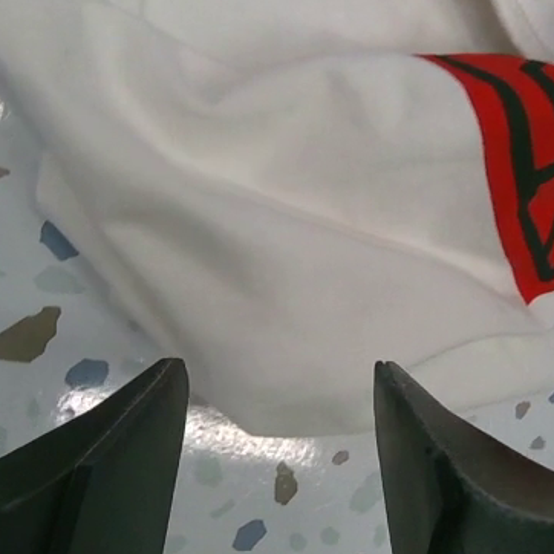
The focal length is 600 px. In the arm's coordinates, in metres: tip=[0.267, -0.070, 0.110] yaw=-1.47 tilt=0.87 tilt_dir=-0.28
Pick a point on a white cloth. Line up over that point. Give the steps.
White cloth: at (276, 184)
Going straight down, the gripper lands at: (205, 331)
Error right in the image ≈ 0.030 m
Error up in the image ≈ 0.054 m
Image right, in the arm's axes = (cos(yaw), sin(yaw)) = (cos(-1.47), sin(-1.47)) = (0.101, -0.995)
Image up, in the arm's axes = (-sin(yaw), cos(yaw)) = (0.995, 0.101)
Move = error right × image right + error up × image up = 0.030 × (0.101, -0.995) + 0.054 × (0.995, 0.101) = (0.057, -0.024) m
Target = tip + move = (0.267, -0.070) + (0.057, -0.024) = (0.324, -0.094) m
Length of the move = √(0.057² + (-0.024)²) = 0.062 m
Lined up before the move (within 0.02 m)? 0.062 ≥ 0.02, so no
